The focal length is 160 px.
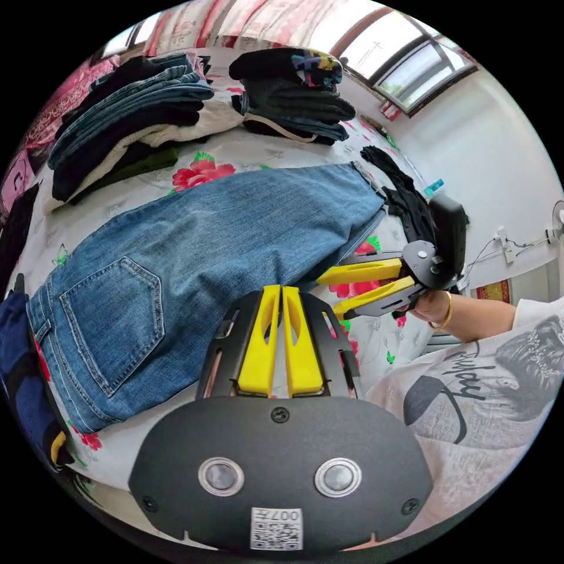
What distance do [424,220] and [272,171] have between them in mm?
888

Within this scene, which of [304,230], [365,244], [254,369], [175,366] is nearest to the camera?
[254,369]

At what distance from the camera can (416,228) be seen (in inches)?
24.41

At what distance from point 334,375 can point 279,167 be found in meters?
0.47

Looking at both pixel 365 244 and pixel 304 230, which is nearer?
pixel 304 230

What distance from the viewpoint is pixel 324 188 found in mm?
364

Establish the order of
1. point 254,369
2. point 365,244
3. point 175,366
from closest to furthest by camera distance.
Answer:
point 254,369 → point 175,366 → point 365,244

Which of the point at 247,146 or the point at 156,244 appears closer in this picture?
the point at 156,244

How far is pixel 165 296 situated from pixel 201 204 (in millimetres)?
169

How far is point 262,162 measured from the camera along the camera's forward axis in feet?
1.16

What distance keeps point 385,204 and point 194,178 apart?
64.8 cm

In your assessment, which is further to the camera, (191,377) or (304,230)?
(304,230)

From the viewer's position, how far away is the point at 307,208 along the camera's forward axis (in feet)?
1.04

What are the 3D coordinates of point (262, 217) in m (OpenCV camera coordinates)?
(-0.040, -0.126, 0.277)

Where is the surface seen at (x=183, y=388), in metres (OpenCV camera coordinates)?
(-0.144, 0.141, 0.181)

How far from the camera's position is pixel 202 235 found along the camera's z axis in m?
0.23

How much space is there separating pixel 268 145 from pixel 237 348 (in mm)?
543

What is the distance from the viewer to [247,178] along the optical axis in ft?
0.96

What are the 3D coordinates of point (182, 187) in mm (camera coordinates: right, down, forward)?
(-208, -202, 259)

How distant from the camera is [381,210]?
48.4cm

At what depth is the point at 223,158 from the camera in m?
0.31

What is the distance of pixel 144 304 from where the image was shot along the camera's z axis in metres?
0.17

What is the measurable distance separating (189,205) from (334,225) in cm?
28.4
